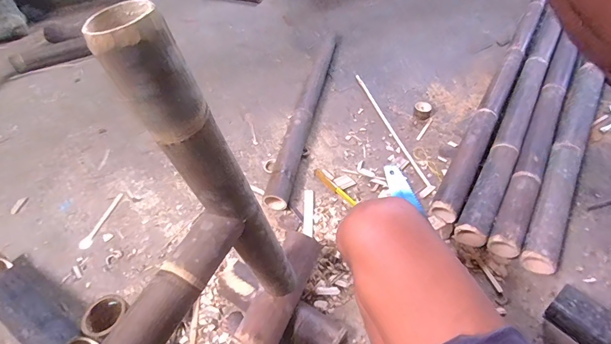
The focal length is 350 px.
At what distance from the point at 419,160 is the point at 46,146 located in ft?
3.825

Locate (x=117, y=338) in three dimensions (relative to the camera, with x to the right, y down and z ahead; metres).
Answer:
(-0.201, 0.178, 0.369)

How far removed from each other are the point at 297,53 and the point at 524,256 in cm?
104.8

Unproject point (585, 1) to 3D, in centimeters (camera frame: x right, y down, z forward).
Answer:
(15.2, -9.3, 18.8)

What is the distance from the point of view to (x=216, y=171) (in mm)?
397

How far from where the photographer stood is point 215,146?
0.381 meters

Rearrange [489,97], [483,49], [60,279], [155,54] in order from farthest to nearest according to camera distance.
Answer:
[483,49] > [489,97] > [60,279] > [155,54]

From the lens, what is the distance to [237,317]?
73.3 centimetres

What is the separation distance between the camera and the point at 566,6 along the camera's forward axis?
20.2 centimetres

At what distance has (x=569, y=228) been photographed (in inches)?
33.29

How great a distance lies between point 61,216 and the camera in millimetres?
930

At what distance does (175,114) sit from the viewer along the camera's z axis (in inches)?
12.96

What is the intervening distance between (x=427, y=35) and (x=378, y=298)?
1.368 meters

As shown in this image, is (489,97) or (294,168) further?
(489,97)

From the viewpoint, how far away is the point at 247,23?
61.89 inches

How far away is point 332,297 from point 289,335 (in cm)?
12.5

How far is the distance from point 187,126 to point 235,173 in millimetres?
98

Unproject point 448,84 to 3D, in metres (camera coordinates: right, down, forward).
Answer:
(0.518, -0.319, 1.257)

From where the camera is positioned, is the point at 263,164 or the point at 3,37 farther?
the point at 3,37

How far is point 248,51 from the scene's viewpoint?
141.1 cm

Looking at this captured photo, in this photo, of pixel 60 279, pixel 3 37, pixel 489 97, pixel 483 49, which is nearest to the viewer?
pixel 60 279

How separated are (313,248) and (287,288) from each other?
0.432 feet
